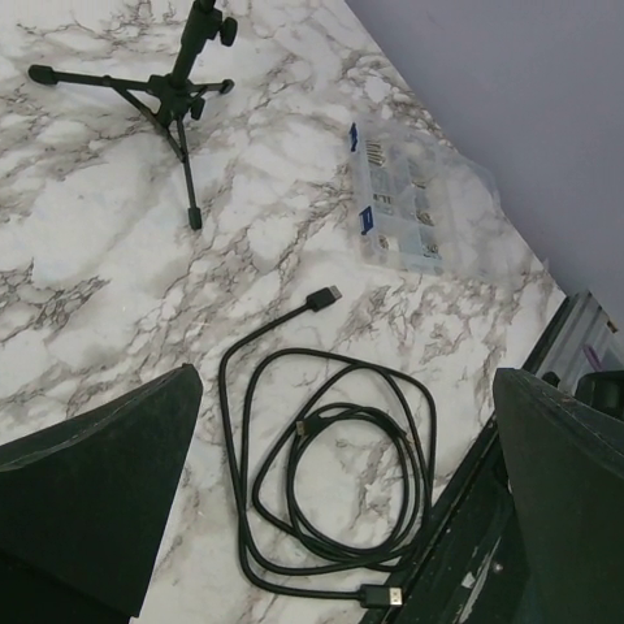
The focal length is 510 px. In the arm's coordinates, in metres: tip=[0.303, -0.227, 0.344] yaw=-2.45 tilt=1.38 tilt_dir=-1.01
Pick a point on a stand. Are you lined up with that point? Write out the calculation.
Stand: at (181, 98)
Spot straight below the gripper: (140, 501)
Gap right in the image: about -0.043 m (as if seen from straight overhead; perspective puts the point's pixel right of the landing spot)
Gap up in the image: about 0.338 m
Image right, in the arm's axes = (cos(yaw), sin(yaw)) = (cos(-2.45), sin(-2.45)) = (-0.770, -0.638)
Image up, in the arm's axes = (-sin(yaw), cos(yaw)) = (0.638, -0.770)
Move = gap right * image right + gap up * image up = -0.043 * (-0.770, -0.638) + 0.338 * (0.638, -0.770) = (0.249, -0.233) m
New position = tip + move = (0.303, -0.227) + (0.249, -0.233) = (0.552, -0.460) m
Length of the move = sqrt(0.249^2 + (-0.233)^2) = 0.341 m
Lined up (within 0.02 m)? 0.341 >= 0.02, so no
